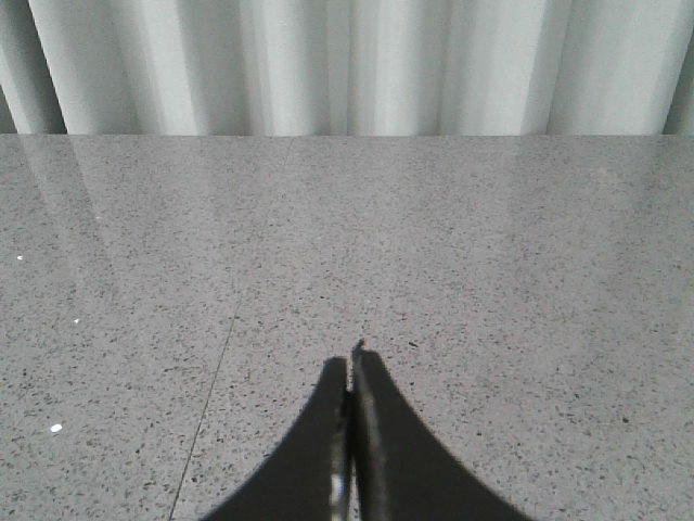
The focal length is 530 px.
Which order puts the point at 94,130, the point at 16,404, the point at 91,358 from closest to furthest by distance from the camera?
the point at 16,404, the point at 91,358, the point at 94,130

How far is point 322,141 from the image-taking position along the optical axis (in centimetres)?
63.8

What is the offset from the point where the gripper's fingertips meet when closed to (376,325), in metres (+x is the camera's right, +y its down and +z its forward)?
(0.020, 0.021, 0.251)

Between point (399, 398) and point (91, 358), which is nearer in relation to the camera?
point (399, 398)

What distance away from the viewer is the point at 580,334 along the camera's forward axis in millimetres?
358

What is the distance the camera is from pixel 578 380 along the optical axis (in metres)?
0.326

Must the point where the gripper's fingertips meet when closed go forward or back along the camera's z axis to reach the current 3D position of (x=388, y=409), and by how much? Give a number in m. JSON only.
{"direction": "back", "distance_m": 0.028}

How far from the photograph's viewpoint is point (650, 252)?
43.7 cm

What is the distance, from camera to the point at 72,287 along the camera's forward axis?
1.337ft

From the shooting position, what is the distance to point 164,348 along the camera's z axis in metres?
0.351

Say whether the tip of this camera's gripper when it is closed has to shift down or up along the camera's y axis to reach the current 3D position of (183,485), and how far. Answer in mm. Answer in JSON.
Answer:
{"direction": "down", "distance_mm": 88}

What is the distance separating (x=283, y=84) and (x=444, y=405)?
0.444 metres

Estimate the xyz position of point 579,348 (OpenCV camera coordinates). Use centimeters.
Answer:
(15.3, 6.5, 34.8)

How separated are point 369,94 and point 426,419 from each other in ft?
1.431

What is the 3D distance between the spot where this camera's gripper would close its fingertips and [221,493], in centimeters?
18.7

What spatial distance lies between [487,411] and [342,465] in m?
0.253

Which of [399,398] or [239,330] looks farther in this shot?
[239,330]

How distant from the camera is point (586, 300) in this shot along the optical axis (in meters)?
0.388

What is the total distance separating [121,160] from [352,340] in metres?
0.385

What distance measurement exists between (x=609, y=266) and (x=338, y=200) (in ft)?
0.792

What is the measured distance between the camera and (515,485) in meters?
0.269

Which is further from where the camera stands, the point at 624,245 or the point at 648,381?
the point at 624,245

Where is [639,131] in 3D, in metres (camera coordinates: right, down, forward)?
(0.354, -0.139, 0.644)

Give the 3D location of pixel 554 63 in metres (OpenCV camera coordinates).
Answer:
(0.245, -0.214, 0.625)

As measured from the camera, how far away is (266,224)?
0.482 meters

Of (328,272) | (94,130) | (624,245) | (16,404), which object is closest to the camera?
(16,404)

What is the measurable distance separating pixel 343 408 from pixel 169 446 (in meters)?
0.236
